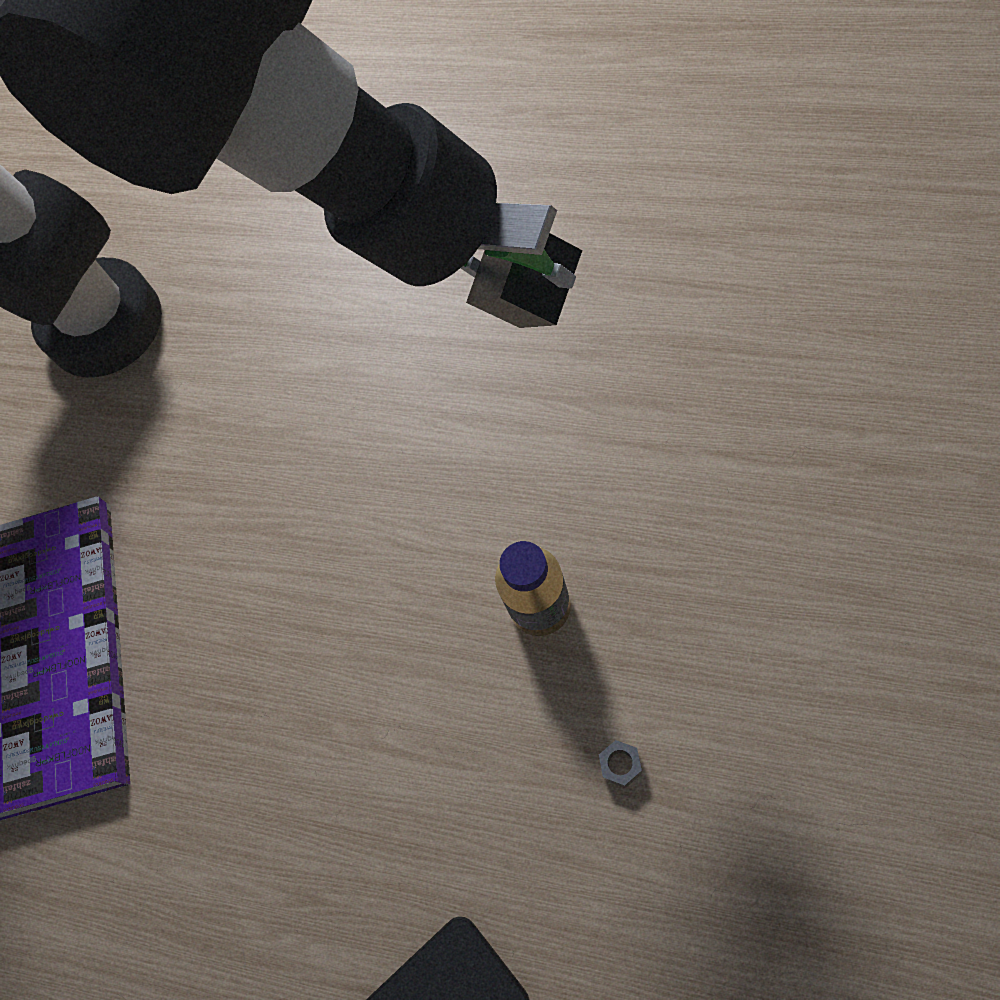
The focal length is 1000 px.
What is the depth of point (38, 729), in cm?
72.6
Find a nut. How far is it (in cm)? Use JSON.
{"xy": [613, 751], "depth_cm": 66.0}
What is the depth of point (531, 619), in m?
0.677
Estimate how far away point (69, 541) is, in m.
0.785
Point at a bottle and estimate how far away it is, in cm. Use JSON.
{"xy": [532, 588], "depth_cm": 64.3}
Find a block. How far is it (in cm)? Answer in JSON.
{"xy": [523, 287], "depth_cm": 51.3}
